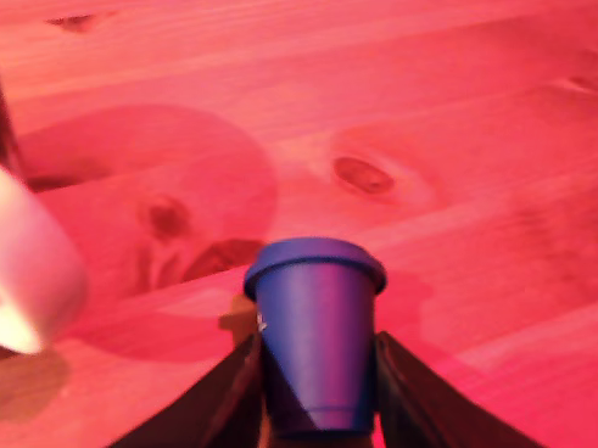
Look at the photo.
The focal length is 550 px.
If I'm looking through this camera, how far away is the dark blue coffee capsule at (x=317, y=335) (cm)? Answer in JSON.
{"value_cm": 12.3}
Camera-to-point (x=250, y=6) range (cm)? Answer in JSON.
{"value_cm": 24.7}
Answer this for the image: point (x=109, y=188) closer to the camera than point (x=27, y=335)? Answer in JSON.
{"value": false}
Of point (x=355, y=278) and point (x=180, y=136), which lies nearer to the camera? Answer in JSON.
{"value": "point (x=355, y=278)"}
